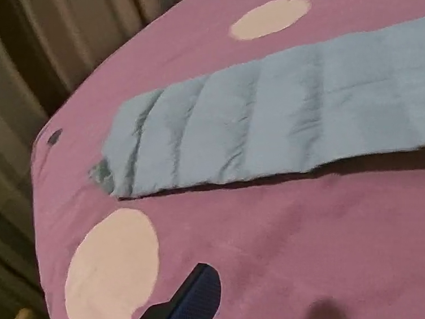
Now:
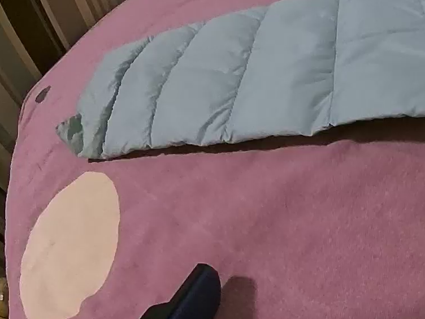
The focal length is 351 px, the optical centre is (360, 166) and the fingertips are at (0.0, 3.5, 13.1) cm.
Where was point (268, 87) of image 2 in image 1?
[270, 135]
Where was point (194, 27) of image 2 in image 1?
[200, 81]
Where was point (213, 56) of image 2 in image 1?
[222, 108]
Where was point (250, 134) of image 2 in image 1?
[260, 173]
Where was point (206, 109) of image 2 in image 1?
[222, 154]
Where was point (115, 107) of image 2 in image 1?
[140, 153]
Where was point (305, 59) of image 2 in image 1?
[298, 109]
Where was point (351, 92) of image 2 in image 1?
[334, 136]
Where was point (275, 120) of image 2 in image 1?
[278, 161]
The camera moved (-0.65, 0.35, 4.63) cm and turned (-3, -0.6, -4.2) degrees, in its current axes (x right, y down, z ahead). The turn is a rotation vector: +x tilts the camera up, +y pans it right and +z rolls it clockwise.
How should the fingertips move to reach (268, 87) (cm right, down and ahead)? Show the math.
Same point in image 1: (270, 135)
Lens distortion: too large to triangulate
Estimated depth ~ 15.6 cm
Right of the camera ~ -4.3 cm
Down from the camera ~ -3.7 cm
Offset = (right, down, depth) - fingertips = (-4.3, -3.7, 15.6) - (0.0, 3.5, 13.1) = (-4.3, -7.2, 2.5) cm
Is that point where the fingertips would close? no
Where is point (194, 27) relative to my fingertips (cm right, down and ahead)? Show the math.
Same point in image 1: (200, 81)
Lens distortion: too large to triangulate
Estimated depth ~ 20.6 cm
Right of the camera ~ -11.3 cm
Down from the camera ~ -9.4 cm
Offset = (right, down, depth) - fingertips = (-11.3, -9.4, 20.6) - (0.0, 3.5, 13.1) = (-11.3, -12.9, 7.5) cm
Is that point where the fingertips would close? no
